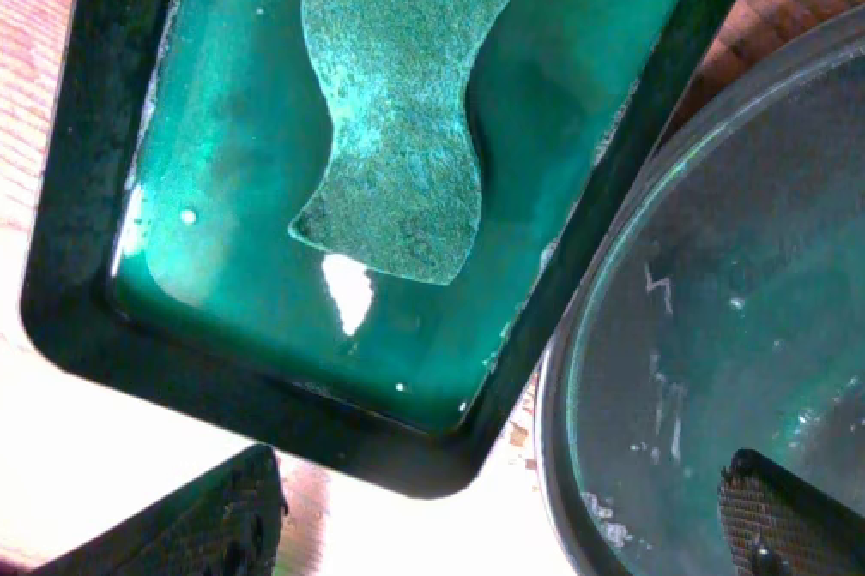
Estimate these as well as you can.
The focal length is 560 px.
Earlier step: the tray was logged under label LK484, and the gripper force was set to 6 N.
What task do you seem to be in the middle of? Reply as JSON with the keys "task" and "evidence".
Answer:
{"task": "possibly cleaning up, or picking up or placing the sponge-like item", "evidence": "a wavy-edged, sponge-like item is in a dark-rimmed tray, with a round item beside it and your gripper fingers close by"}
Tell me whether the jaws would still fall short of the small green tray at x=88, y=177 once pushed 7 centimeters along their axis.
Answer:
yes
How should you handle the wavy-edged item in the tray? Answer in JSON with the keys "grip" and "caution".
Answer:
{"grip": "close the fingers gently across its narrow middle", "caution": "it looks soft, so avoid squeezing hard, and keep the fingers clear of the tray's raised rim"}
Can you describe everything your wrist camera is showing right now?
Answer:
A dark-rimmed rectangular tray with a green, shiny interior sits on a wood-grained surface, and a wavy-edged green piece that looks like a sponge lies in it. To the right is part of a large round item with a dark rim and some pale marks on its surface. The tips of two dark, ridged gripper fingers show at the bottom of the view.
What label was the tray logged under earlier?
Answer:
The tray was logged under label LK484.
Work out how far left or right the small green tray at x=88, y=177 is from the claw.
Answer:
15.3 centimeters to the left
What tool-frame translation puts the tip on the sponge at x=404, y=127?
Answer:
3.5 centimeters to the left, 3.3 centimeters up, 13.1 centimeters forward
